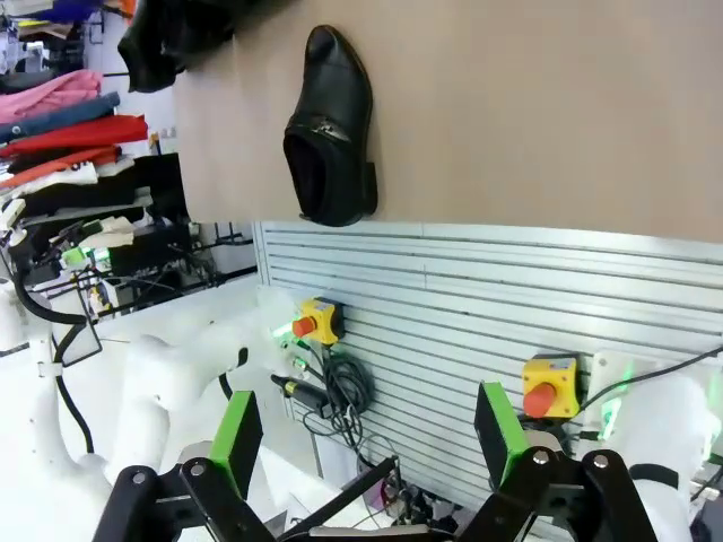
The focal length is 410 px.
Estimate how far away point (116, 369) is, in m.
0.952
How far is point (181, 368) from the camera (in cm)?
71.4
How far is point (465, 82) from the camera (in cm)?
40.1
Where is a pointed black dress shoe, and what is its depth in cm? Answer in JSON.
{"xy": [328, 130], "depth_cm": 46.1}
